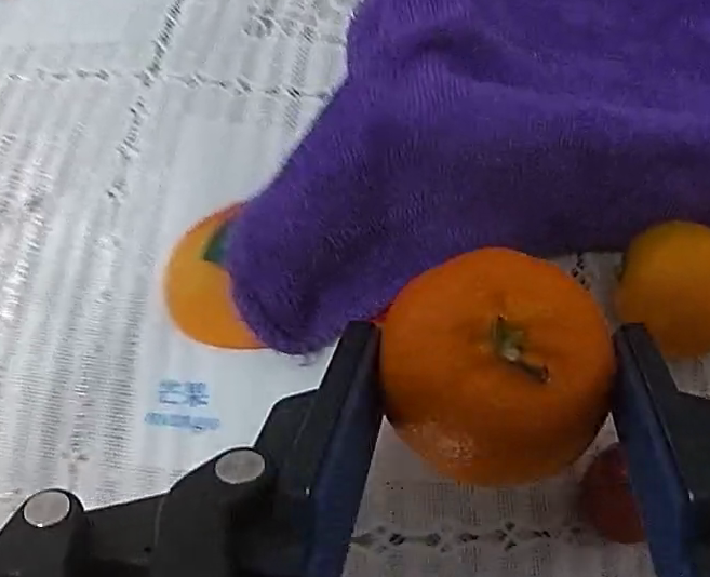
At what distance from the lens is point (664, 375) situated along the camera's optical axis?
0.091 meters

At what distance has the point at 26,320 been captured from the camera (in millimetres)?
152

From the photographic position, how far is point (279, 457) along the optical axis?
85 mm

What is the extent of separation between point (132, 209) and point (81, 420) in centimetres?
5.6

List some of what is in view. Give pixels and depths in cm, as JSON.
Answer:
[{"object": "purple towel", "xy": [648, 28], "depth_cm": 20.5}, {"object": "fruit-print tablecloth", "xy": [0, 115], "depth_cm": 17.7}, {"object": "stemmed orange", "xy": [497, 374], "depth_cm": 10.0}]

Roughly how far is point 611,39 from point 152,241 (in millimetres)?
160

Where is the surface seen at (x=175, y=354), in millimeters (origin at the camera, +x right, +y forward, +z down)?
(-42, 151, 16)

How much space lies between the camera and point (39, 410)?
143 mm

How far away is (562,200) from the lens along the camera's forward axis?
154 mm

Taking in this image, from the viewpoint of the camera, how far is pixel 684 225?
14.5cm

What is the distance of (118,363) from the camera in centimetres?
14.9

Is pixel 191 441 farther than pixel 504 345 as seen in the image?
Yes

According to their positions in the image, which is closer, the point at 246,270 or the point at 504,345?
the point at 504,345

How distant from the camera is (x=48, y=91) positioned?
0.595ft

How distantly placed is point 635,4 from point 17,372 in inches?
9.13

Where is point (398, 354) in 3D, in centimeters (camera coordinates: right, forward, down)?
(0.7, 10.7, 1.1)

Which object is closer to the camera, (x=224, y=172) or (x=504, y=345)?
(x=504, y=345)

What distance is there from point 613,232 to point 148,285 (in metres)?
0.119
